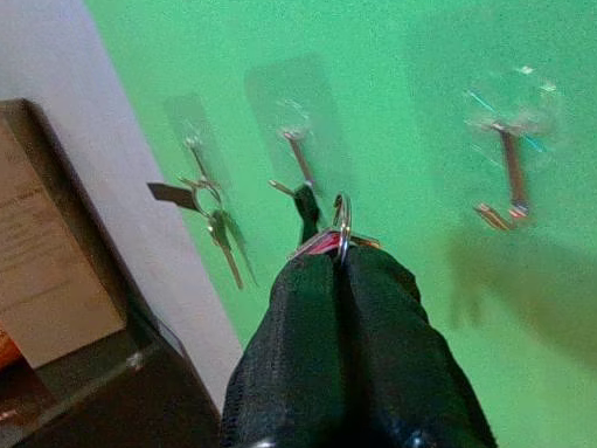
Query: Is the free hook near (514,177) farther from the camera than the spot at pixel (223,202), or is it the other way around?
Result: spot at pixel (223,202)
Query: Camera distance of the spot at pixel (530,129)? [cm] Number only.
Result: 10.8
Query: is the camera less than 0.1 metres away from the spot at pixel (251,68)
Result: no
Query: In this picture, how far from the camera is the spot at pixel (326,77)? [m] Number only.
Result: 0.156
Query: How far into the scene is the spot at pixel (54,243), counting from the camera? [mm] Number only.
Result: 714
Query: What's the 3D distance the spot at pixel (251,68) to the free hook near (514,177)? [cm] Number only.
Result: 11.3
